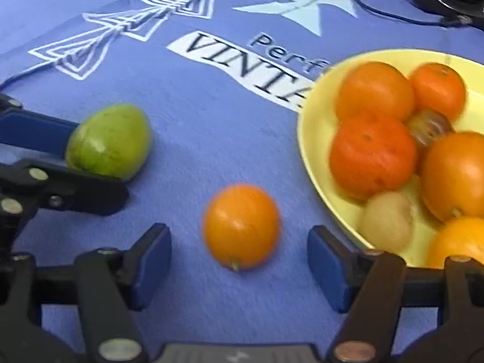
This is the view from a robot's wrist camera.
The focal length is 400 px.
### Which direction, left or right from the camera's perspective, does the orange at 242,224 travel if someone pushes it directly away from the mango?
Right

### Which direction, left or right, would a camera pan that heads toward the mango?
Left

